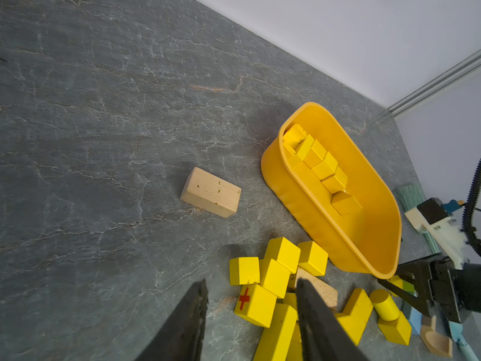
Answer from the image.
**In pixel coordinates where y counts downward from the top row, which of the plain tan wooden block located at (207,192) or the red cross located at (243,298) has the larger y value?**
the red cross

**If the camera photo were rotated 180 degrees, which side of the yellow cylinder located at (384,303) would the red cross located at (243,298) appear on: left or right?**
right

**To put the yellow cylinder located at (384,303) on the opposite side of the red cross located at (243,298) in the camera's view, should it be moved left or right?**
left

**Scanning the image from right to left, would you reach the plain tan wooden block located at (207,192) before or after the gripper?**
after

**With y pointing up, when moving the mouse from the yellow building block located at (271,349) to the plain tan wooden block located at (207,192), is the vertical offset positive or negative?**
positive

